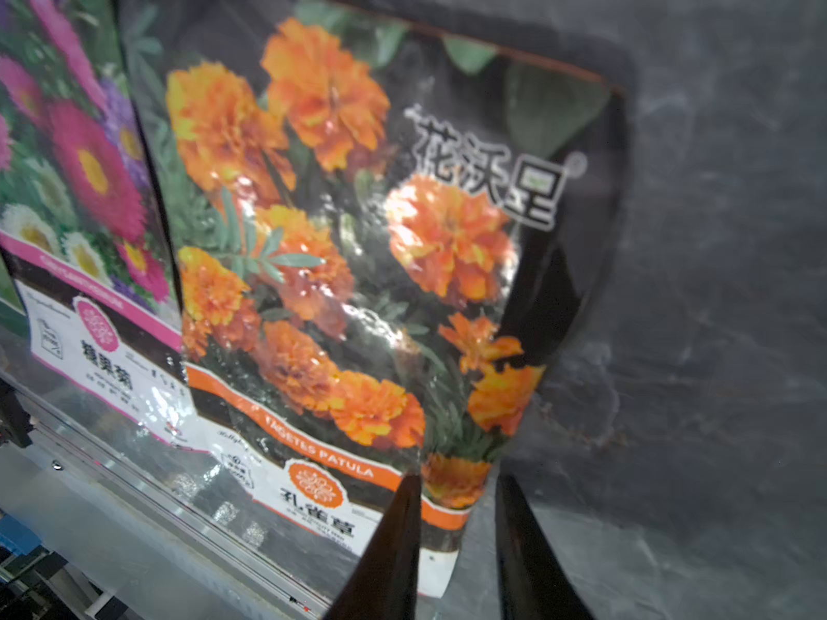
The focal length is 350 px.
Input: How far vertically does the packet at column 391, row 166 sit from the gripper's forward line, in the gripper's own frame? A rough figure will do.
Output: up 3 inches
